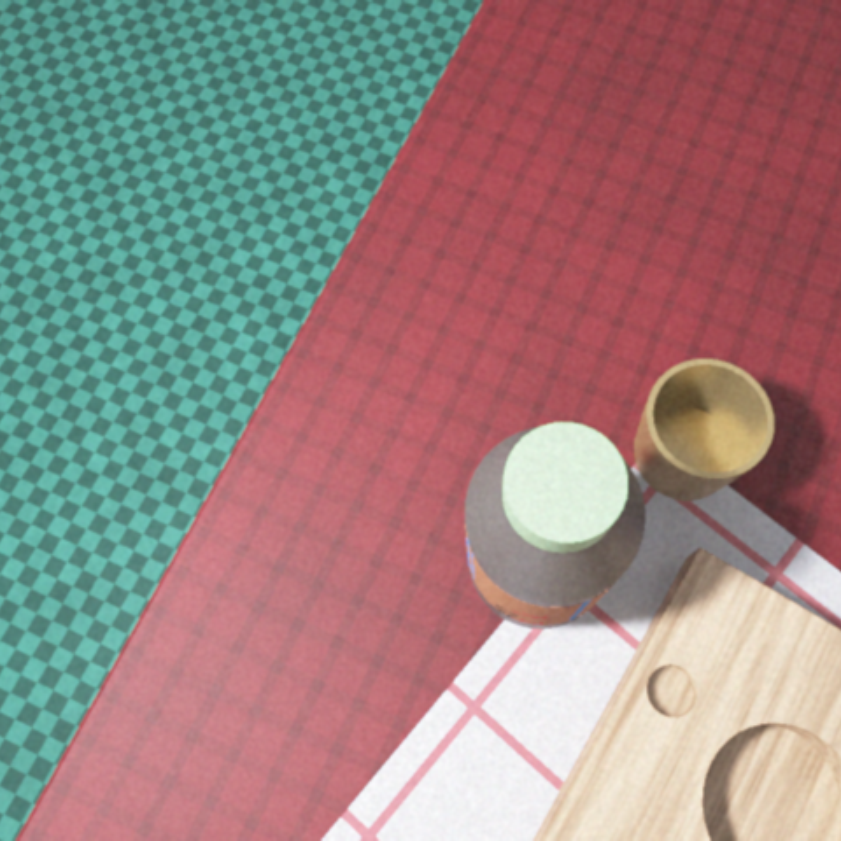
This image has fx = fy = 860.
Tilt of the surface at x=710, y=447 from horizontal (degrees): 0°
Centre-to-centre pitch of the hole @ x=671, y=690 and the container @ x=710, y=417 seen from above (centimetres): 8.6 cm
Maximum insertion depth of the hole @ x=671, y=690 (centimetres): 0.6 cm
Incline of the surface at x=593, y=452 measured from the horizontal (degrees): 0°
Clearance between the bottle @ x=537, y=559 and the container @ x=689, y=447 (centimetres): 2.1 cm
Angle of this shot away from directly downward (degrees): 20°
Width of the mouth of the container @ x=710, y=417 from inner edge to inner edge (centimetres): 3.7 cm
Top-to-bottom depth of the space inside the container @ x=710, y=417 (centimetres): 3.5 cm
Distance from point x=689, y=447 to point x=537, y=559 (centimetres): 11.5 cm
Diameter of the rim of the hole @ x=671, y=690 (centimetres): 1.6 cm
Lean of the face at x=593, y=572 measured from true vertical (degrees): 31°
